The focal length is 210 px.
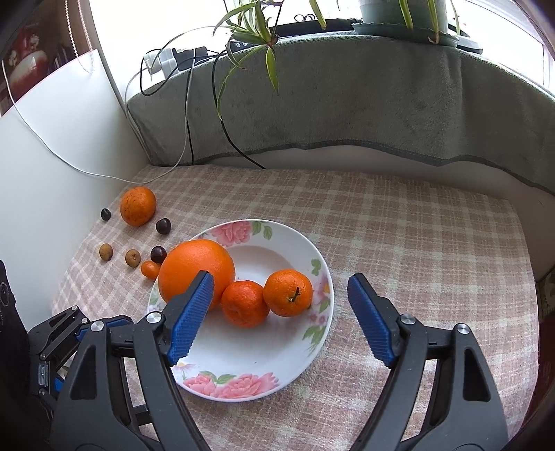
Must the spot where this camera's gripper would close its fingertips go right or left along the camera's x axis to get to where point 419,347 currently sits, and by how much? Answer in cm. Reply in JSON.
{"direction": "right", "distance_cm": 4.8}

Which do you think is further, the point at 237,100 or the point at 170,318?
the point at 237,100

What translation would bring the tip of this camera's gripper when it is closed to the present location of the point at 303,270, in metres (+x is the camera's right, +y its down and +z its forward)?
(0.021, 0.008, 0.054)

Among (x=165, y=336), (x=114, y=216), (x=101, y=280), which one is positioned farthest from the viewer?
(x=114, y=216)

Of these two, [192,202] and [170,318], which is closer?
[170,318]

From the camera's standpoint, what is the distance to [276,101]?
27.1 centimetres

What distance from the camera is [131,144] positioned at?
17.67 inches

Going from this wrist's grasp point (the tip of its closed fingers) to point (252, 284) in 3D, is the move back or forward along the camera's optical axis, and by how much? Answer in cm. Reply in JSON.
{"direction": "forward", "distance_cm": 3.7}

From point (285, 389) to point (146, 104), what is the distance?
531 millimetres

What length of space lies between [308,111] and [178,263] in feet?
0.807

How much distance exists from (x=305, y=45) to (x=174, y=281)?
0.950 ft

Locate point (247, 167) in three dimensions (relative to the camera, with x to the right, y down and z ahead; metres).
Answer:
(-0.055, -0.093, 0.371)

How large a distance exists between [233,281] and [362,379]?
5.54 inches

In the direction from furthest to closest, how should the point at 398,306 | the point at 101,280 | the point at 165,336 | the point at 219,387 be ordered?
the point at 101,280 → the point at 398,306 → the point at 219,387 → the point at 165,336

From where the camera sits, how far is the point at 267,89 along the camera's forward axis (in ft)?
0.853

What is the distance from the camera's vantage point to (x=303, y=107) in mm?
263

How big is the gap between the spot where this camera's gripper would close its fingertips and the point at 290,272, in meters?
0.027

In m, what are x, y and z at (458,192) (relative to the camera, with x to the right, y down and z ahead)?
(0.256, -0.039, 0.223)

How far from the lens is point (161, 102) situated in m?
0.334

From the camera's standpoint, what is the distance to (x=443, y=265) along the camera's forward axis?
0.169 metres

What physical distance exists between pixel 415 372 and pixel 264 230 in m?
0.190

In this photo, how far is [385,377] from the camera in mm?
119

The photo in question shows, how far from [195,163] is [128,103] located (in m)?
0.259

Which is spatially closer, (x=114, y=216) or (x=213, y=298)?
(x=213, y=298)

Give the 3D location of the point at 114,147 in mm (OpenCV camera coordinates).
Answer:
(-420, -183, 404)

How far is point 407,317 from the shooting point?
7.1cm

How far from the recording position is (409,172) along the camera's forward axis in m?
0.257
